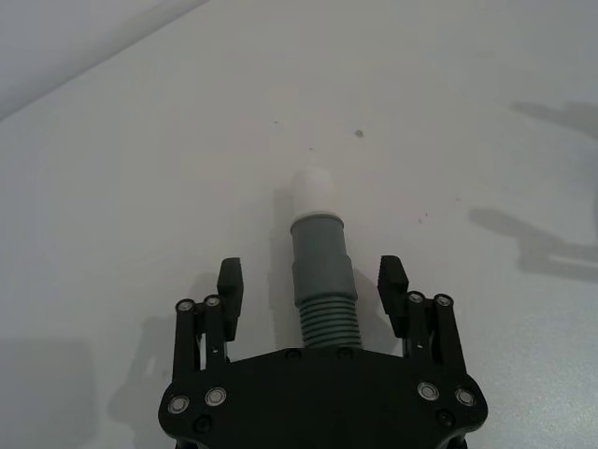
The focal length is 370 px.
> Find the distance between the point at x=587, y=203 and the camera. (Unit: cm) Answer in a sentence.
The depth of the point at x=587, y=203 is 21.0 cm.
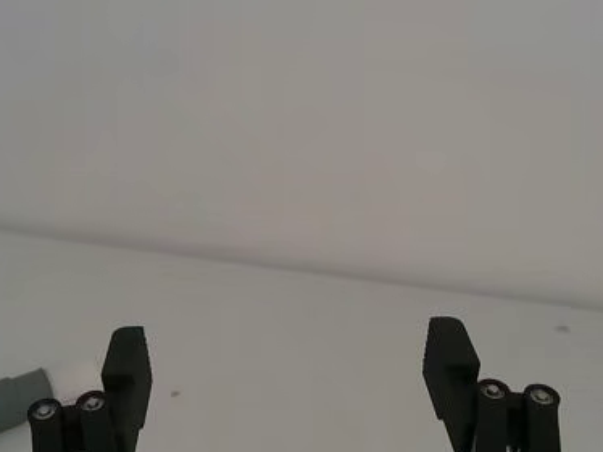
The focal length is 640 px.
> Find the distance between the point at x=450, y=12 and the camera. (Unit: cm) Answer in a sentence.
The depth of the point at x=450, y=12 is 38.8 cm.
